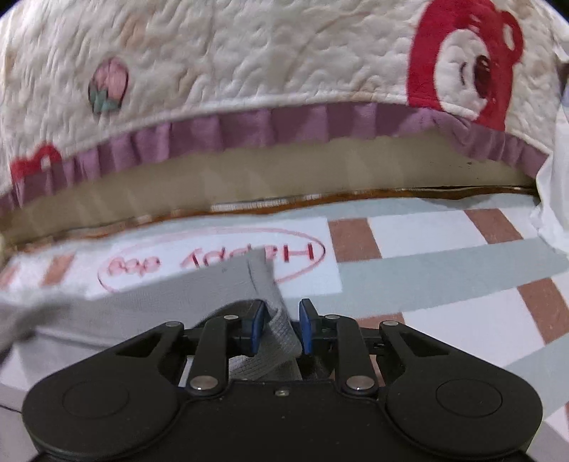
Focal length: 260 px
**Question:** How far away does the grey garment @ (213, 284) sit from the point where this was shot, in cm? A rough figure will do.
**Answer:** 21

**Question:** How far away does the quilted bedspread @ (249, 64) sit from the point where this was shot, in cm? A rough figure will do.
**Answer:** 22

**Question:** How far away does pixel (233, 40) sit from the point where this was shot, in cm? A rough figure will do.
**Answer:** 21

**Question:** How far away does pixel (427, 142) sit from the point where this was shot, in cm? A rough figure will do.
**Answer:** 27

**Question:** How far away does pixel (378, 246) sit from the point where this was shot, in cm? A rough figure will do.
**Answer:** 26

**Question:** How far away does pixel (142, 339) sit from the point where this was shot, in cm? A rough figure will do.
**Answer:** 8

